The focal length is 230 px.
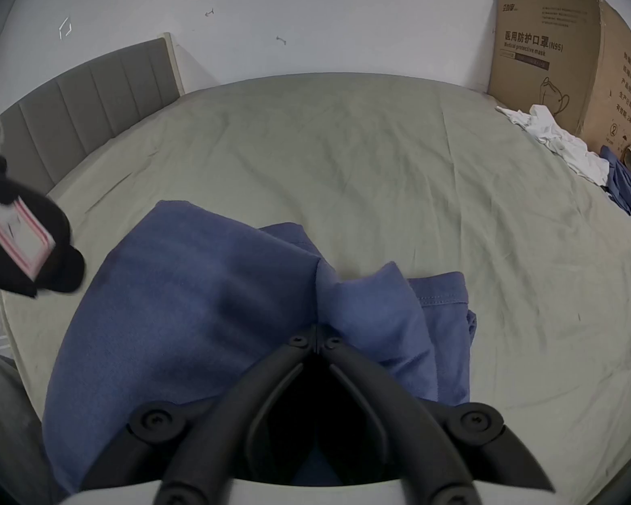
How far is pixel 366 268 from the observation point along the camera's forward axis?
15.3 centimetres

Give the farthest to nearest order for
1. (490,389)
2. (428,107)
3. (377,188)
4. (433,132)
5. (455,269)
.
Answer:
(428,107) → (433,132) → (377,188) → (455,269) → (490,389)

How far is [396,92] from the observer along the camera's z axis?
0.475m

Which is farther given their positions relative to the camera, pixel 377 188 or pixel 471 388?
pixel 377 188

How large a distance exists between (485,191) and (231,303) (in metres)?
0.265

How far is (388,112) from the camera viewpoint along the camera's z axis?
0.356m

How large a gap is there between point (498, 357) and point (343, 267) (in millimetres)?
122

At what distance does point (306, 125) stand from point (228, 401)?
1.194ft

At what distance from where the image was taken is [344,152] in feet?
0.841

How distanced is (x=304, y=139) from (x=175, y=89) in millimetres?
1118

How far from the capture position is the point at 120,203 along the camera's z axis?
0.238 meters

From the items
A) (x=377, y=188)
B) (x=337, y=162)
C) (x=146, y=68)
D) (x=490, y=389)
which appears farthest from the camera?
(x=146, y=68)

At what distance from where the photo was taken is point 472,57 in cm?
57.0

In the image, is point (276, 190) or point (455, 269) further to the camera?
point (276, 190)

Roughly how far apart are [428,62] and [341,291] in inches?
42.13

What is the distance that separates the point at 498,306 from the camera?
0.124 m

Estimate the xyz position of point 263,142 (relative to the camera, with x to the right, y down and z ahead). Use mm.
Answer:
(-74, -153, 293)

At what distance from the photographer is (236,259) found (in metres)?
0.149

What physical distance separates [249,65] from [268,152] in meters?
0.929

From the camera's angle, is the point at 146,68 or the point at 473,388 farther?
the point at 146,68

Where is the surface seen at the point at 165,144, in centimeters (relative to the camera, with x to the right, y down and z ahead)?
(-29.7, -20.7, 35.5)

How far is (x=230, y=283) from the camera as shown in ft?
0.468

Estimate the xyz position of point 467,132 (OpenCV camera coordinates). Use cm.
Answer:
(26.8, -20.4, 30.6)
